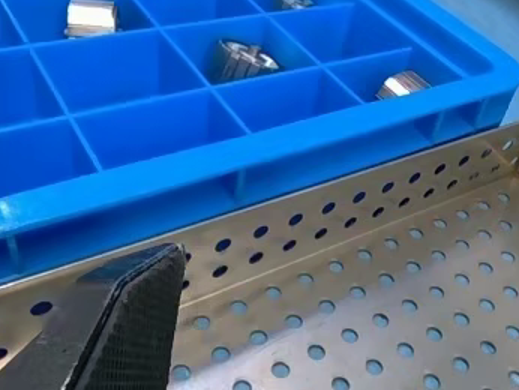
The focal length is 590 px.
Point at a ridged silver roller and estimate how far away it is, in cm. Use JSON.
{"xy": [239, 60], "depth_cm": 27.1}
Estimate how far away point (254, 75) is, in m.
0.272
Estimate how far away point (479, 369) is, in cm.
21.1
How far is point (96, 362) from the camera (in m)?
0.066
